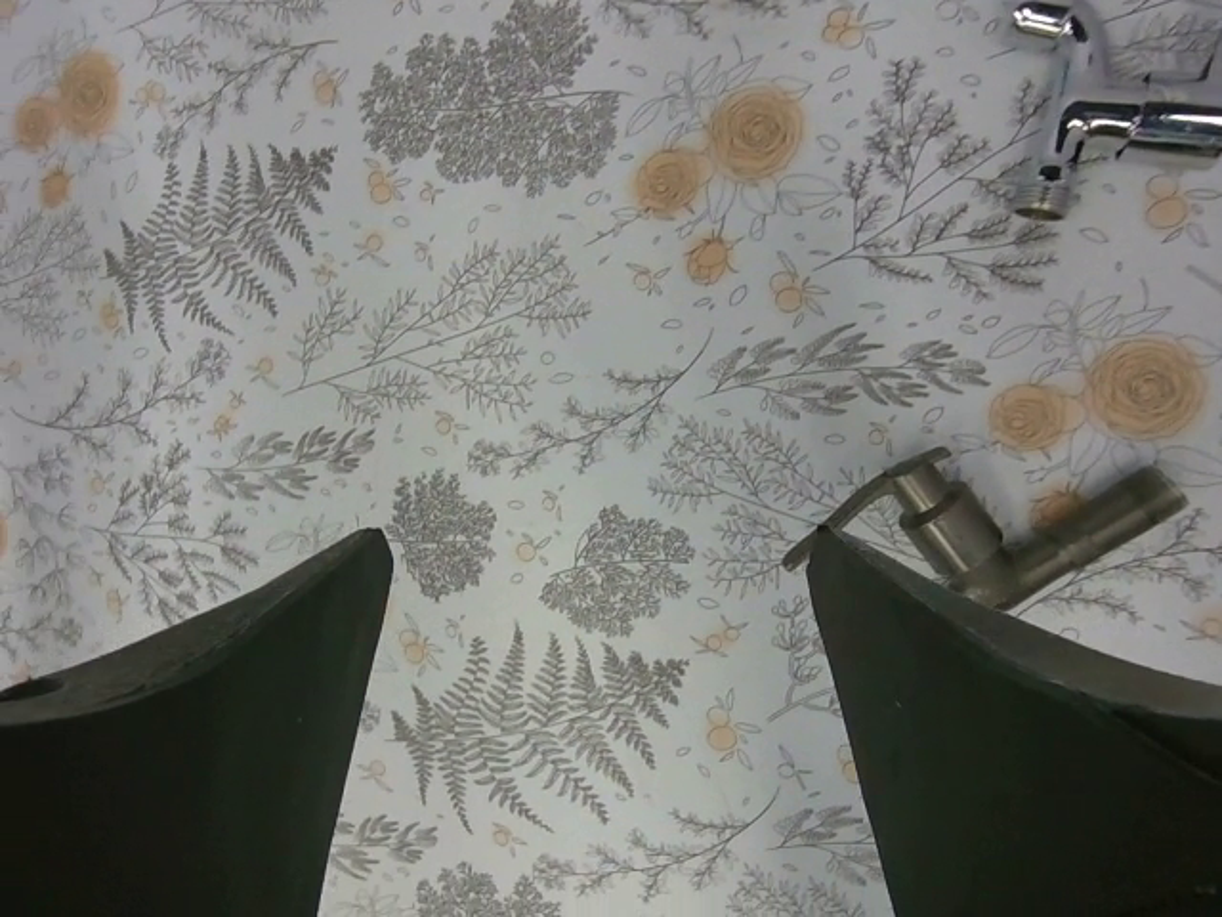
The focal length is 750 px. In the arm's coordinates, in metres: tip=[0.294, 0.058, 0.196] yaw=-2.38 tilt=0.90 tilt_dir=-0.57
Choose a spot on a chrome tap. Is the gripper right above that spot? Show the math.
Chrome tap: pixel (1159, 113)
Where the gripper would land: (718, 494)
Gap right in the image ≈ 0.155 m
Gap up in the image ≈ 0.132 m
Image right, in the arm's axes = (cos(yaw), sin(yaw)) = (cos(-2.38), sin(-2.38)) = (-0.724, -0.690)
Image up, in the arm's axes = (-sin(yaw), cos(yaw)) = (0.690, -0.724)
Move = gap right × image right + gap up × image up = 0.155 × (-0.724, -0.690) + 0.132 × (0.690, -0.724) = (-0.021, -0.203) m
New position = tip + move = (0.294, 0.058) + (-0.021, -0.203) = (0.273, -0.145) m
Distance to move = √((-0.021)² + (-0.203)²) = 0.204 m
Lined up (within 0.02 m)? 0.204 ≥ 0.02, so no
